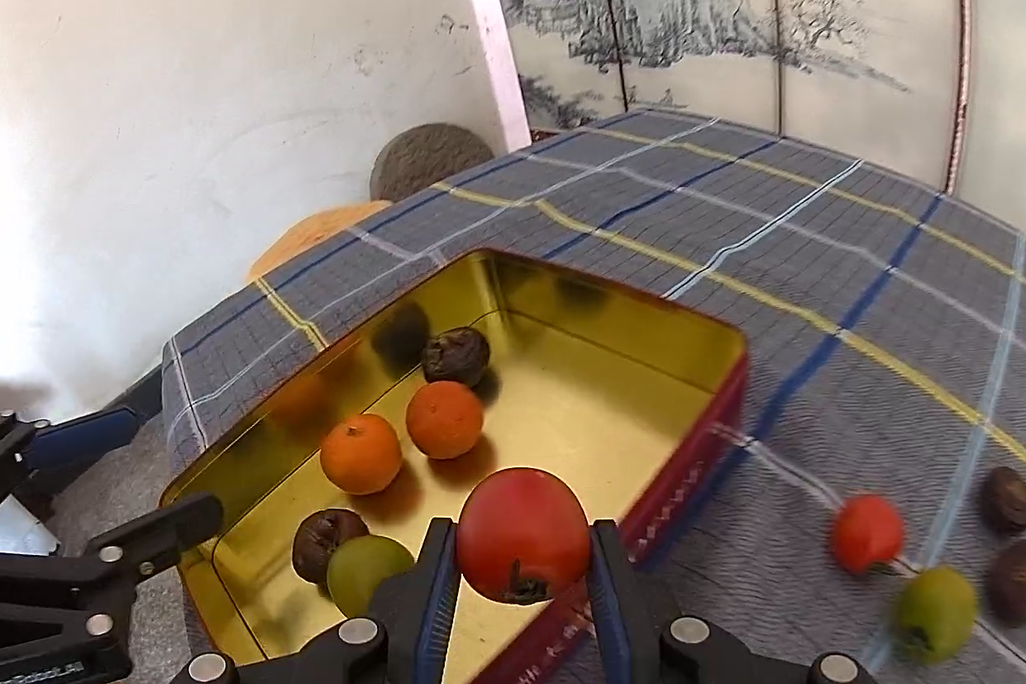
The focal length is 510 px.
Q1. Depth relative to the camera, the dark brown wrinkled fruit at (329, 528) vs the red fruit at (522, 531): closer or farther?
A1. Farther.

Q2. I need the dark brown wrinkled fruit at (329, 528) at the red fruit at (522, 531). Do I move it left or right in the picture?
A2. Right.

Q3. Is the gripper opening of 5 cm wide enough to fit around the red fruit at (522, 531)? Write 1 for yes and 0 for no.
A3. 1

